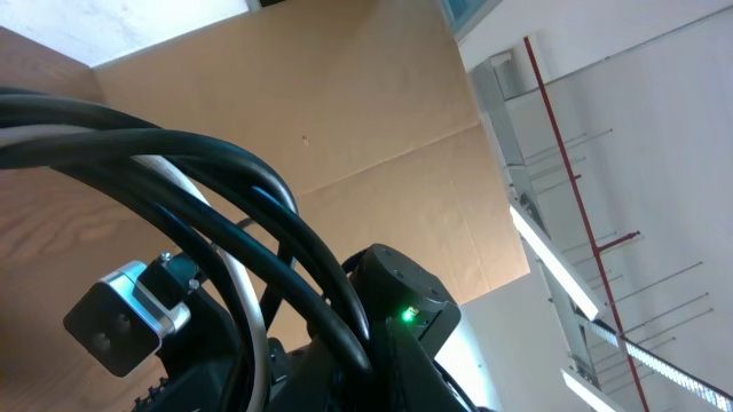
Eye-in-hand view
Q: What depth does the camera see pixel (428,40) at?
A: roughly 85 centimeters
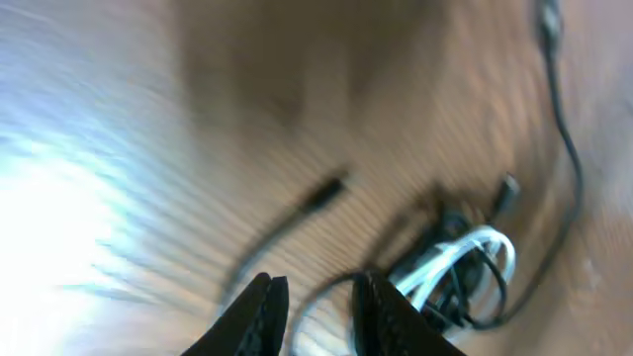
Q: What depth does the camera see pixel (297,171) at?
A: roughly 15 centimeters
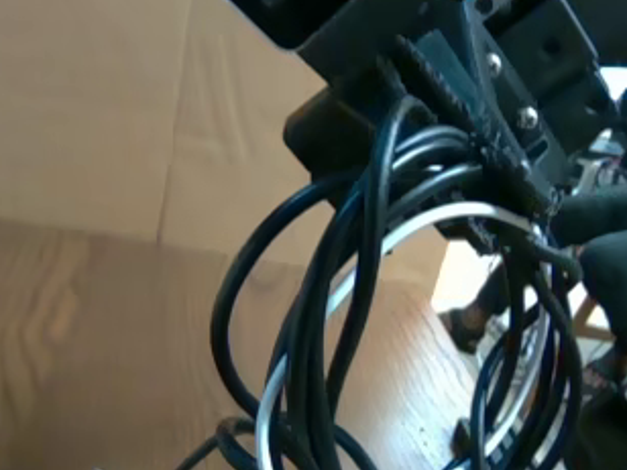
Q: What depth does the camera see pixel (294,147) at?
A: roughly 23 centimeters
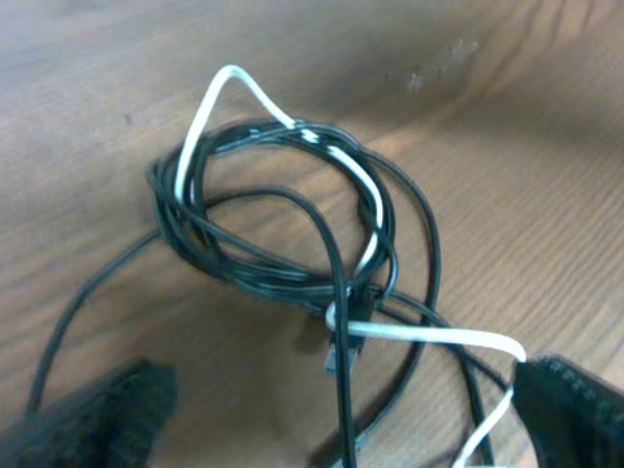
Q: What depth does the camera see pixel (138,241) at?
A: roughly 23 centimeters
